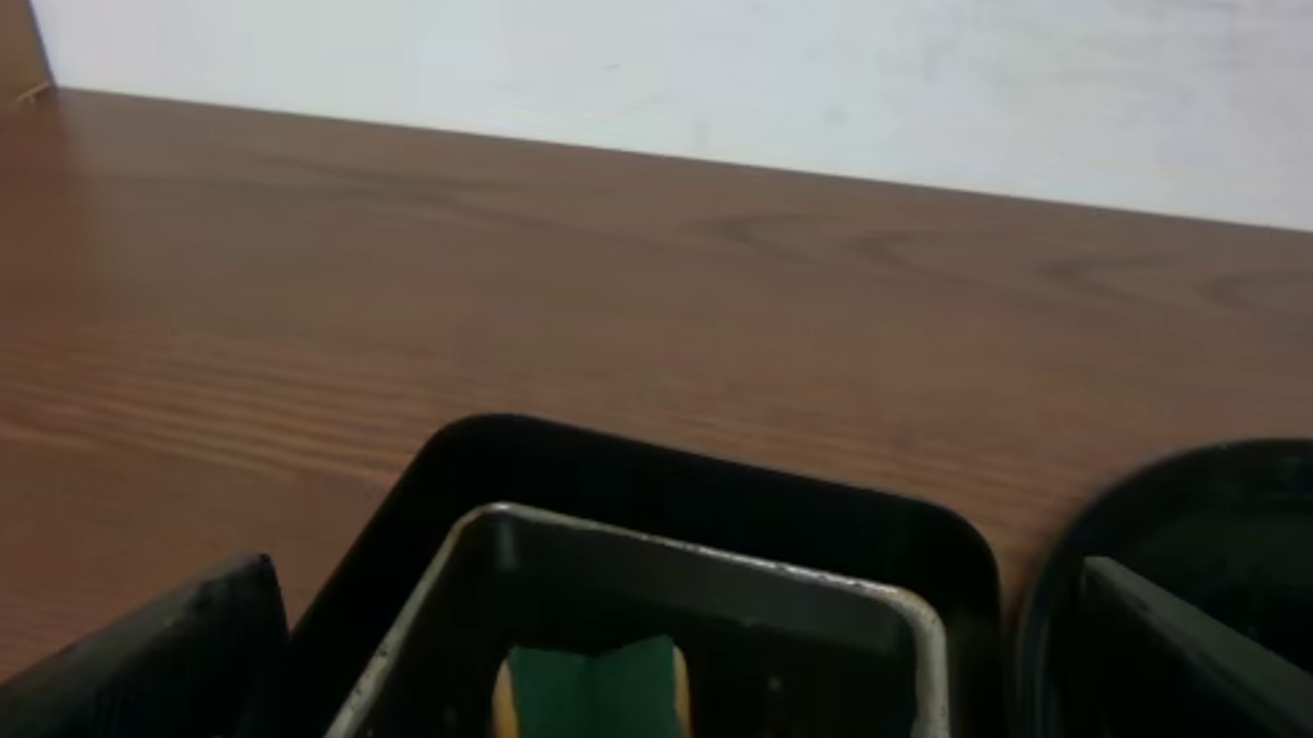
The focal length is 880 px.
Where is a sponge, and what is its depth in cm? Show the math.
Location: (590, 712)
Opposite edges: (493, 706), (687, 706)
Size in pixels = 687 - 493 = 194 px
Actual size ≈ 5.3 cm
Distance = focal length · actual size / size in pixels = 880 · 5.3 / 194 = 24.0 cm
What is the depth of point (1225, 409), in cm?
41.4
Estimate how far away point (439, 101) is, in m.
0.629
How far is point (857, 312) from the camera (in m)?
0.468
